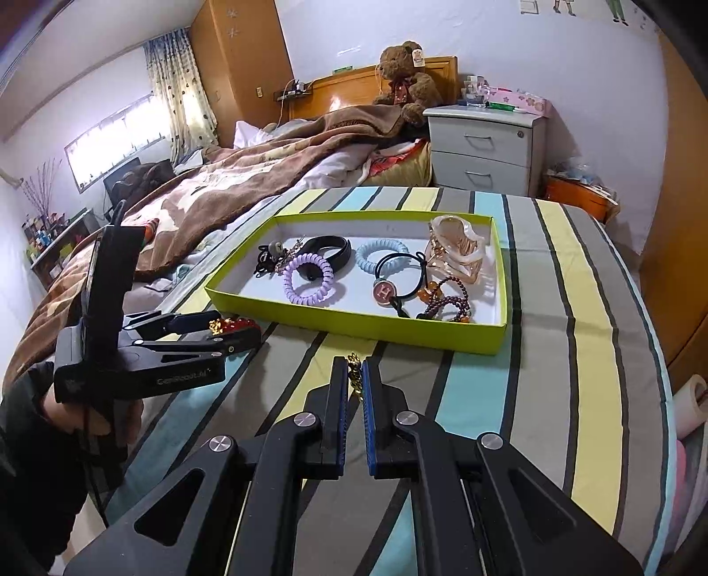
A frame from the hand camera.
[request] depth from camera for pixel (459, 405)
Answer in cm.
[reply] Approx. 15.9cm
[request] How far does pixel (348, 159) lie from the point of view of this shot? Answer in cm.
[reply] Approx. 80.1cm
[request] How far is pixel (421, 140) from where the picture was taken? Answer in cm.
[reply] Approx. 95.3cm
